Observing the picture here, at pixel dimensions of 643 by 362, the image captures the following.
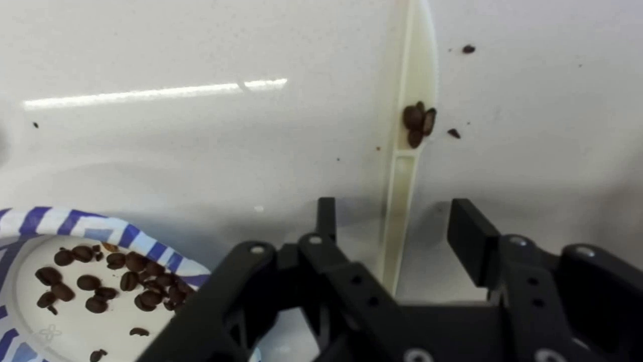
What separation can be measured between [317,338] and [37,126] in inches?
5.69

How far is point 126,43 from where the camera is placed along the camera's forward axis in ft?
0.47

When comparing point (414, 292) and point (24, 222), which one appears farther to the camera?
point (414, 292)

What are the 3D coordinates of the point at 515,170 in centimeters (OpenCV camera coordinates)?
(8.7, -0.5, 16.8)

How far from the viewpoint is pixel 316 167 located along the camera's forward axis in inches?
6.51

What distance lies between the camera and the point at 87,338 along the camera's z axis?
201mm

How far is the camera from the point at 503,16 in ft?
0.47

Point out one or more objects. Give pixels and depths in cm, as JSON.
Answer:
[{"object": "pale plastic knife", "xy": [421, 75], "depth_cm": 15.0}]

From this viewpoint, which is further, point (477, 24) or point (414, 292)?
point (414, 292)

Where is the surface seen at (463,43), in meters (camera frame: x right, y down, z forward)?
(0.055, -0.055, 0.145)

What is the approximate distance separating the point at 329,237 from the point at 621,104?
13.8 cm

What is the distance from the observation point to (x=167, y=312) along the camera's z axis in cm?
19.3

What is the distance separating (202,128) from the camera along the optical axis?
0.16 meters

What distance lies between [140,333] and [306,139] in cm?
13.9

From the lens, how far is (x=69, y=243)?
0.18m

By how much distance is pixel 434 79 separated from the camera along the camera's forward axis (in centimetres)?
15.1

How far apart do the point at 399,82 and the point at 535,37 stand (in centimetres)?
5.5

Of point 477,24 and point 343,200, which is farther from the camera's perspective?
point 343,200
